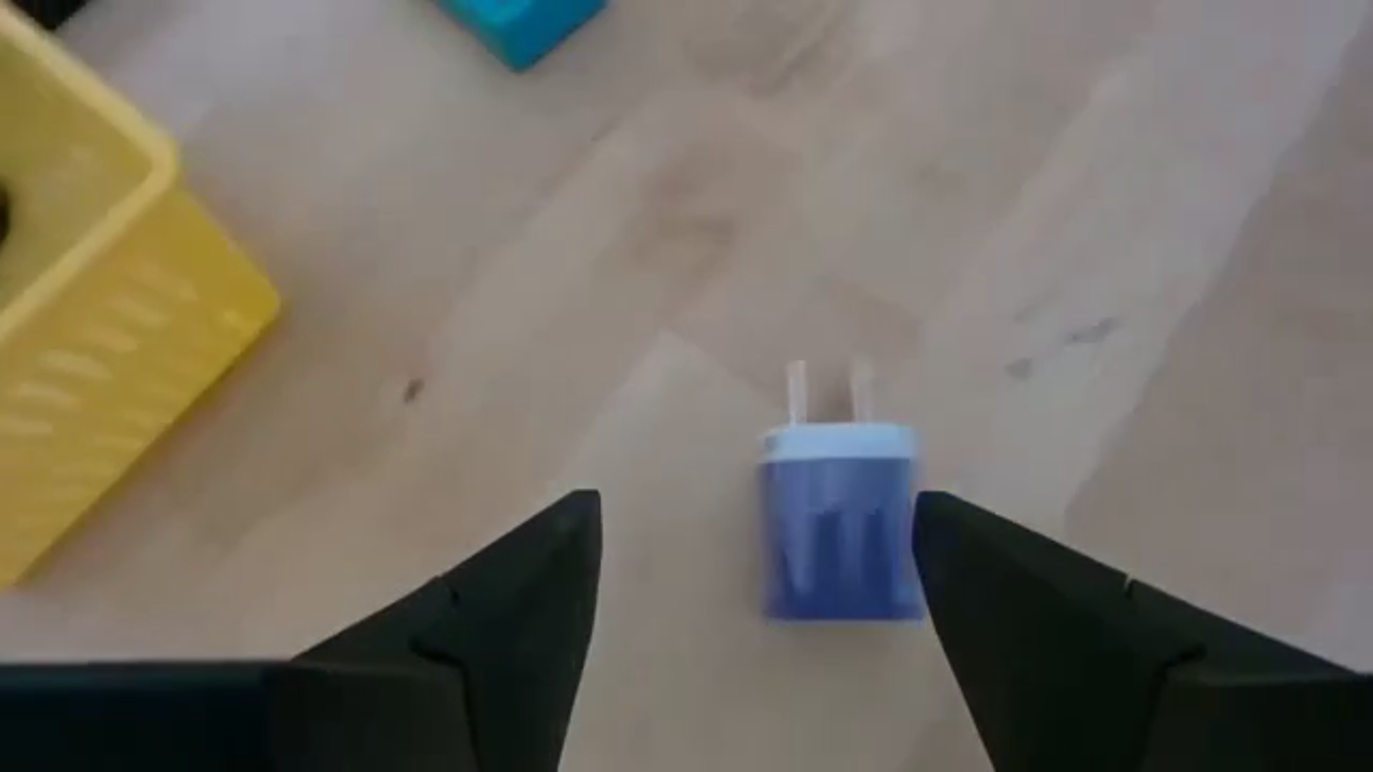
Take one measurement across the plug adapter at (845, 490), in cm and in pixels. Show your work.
True span ≈ 2.6 cm
Endpoints: (759, 495), (911, 488)
Span in pixels = √((911 - 759)² + (495 - 488)²) = 152 px
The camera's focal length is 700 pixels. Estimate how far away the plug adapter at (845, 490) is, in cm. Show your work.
Distance from the camera = focal length × true span / span in pixels = 700 × 2.6 / 152 = 12.0 cm
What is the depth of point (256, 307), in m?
0.156
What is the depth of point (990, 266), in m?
0.160
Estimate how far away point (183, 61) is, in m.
0.191
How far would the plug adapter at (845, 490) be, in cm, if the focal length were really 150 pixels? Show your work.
Distance from the camera = focal length × true span / span in pixels = 150 × 2.6 / 152 = 2.6 cm
